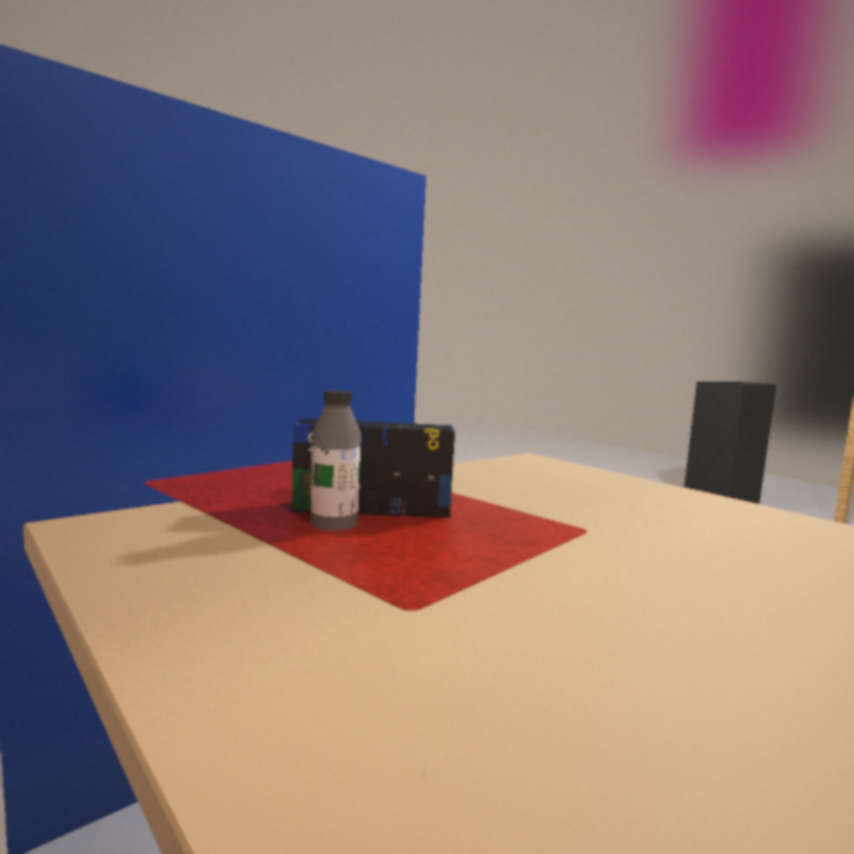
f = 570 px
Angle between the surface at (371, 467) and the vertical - 0 degrees
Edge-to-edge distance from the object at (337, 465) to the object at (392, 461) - 6 millimeters
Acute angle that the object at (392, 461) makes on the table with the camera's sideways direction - 2 degrees
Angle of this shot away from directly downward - 82 degrees
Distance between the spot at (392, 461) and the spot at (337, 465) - 80 millimeters
